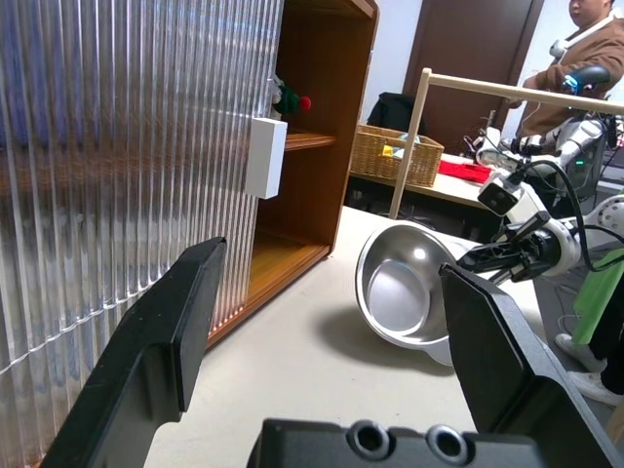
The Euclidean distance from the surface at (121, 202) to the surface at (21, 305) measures six centimetres.
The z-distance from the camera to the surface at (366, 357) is thirty-seven centimetres.
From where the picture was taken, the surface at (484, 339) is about eight centimetres away.
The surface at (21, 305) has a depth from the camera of sixteen centimetres.
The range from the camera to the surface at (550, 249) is forty-three centimetres.
